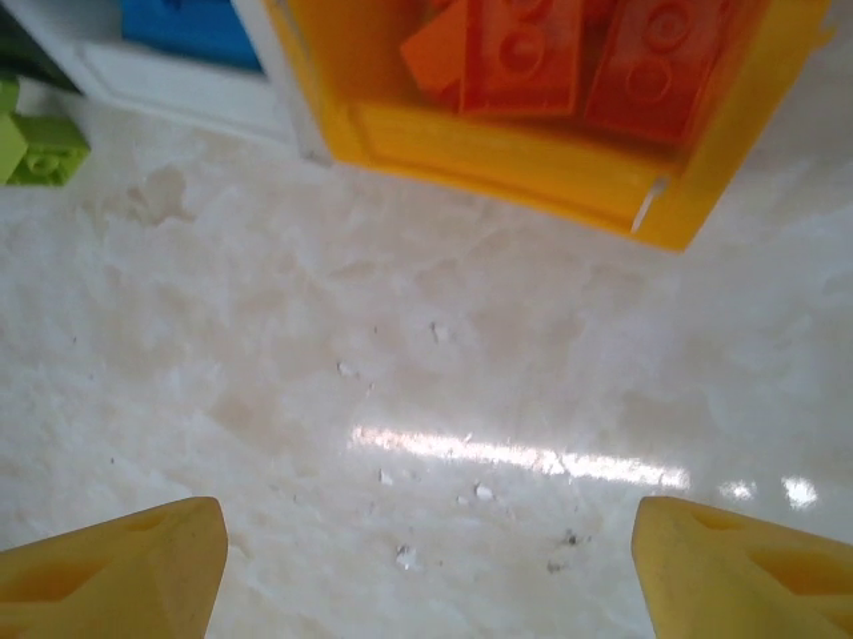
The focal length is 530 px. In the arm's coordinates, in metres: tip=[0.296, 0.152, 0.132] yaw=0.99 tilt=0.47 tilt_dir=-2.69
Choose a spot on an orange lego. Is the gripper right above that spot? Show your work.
Orange lego: pixel (523, 43)
Where the gripper would land: (553, 352)
Error right in the image ≈ -0.003 m
Error up in the image ≈ 0.098 m
Image right, in the arm's axes = (cos(yaw), sin(yaw)) = (cos(0.99), sin(0.99)) = (0.549, 0.836)
Image up, in the arm's axes = (-sin(yaw), cos(yaw)) = (-0.836, 0.549)
Move = error right * image right + error up * image up = -0.003 * (0.549, 0.836) + 0.098 * (-0.836, 0.549) = (-0.084, 0.051) m
New position = tip + move = (0.296, 0.152) + (-0.084, 0.051) = (0.212, 0.203) m
Distance to move = sqrt((-0.084)^2 + 0.051^2) = 0.098 m
Lined up (within 0.02 m)? 0.098 >= 0.02, so no
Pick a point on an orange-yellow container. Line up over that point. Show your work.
Orange-yellow container: pixel (649, 192)
Where the gripper would land: (553, 352)
Error right in the image ≈ 0.031 m
Error up in the image ≈ 0.059 m
Image right, in the arm's axes = (cos(yaw), sin(yaw)) = (cos(0.99), sin(0.99)) = (0.549, 0.836)
Image up, in the arm's axes = (-sin(yaw), cos(yaw)) = (-0.836, 0.549)
Move = error right * image right + error up * image up = 0.031 * (0.549, 0.836) + 0.059 * (-0.836, 0.549) = (-0.032, 0.058) m
New position = tip + move = (0.296, 0.152) + (-0.032, 0.058) = (0.264, 0.210) m
Distance to move = sqrt((-0.032)^2 + 0.058^2) = 0.066 m
Lined up before the move (within 0.02 m)? 0.066 >= 0.02, so no
